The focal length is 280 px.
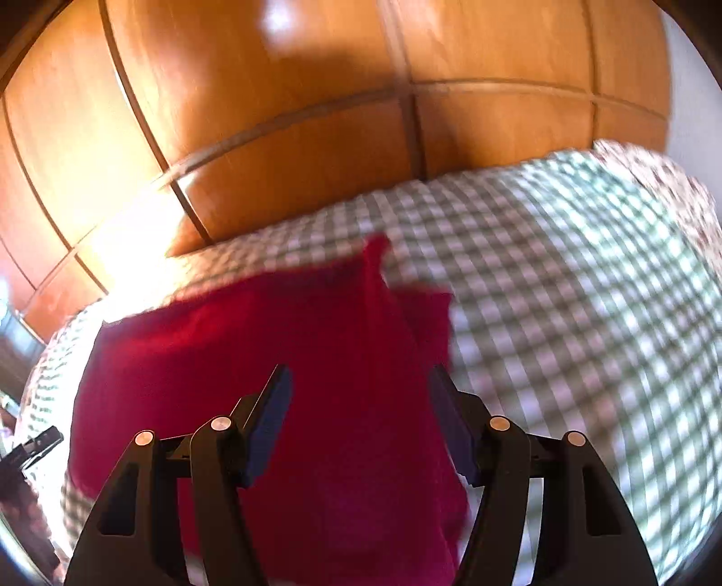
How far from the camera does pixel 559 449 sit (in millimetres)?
61

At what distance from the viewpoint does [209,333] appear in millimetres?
263

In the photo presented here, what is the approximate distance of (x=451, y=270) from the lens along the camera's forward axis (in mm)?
257

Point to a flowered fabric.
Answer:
(668,180)

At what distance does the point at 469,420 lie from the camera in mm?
77

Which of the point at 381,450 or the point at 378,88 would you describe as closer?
the point at 381,450

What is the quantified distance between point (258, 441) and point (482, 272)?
239 mm

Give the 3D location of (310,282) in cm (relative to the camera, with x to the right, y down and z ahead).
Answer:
(-4.9, -1.9, 27.4)

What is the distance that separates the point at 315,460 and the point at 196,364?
15.8 centimetres

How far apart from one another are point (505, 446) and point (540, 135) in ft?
1.75

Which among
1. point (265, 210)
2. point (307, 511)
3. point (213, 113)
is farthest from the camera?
point (265, 210)

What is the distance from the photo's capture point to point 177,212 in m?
0.42

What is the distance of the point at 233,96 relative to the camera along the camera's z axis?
29.6 cm

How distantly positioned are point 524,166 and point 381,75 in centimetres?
27.1

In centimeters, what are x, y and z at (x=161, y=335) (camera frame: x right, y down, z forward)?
(-24.7, 4.2, 28.4)

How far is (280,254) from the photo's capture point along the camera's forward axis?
327 millimetres

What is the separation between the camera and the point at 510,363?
7.31 inches

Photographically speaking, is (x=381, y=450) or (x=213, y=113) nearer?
(x=381, y=450)

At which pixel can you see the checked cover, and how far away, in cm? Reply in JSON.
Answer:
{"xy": [587, 293], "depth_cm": 20.4}
